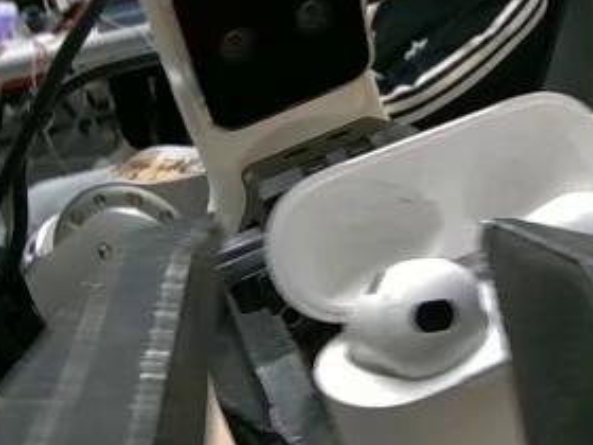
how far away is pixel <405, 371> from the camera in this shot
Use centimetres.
~10.6 centimetres
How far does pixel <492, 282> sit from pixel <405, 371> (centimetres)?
~1.6 centimetres
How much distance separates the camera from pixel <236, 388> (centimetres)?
~13.3 centimetres
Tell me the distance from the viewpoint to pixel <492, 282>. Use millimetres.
~103 millimetres
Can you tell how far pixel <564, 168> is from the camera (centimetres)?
~12.5 centimetres
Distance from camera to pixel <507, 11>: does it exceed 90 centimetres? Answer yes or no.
yes
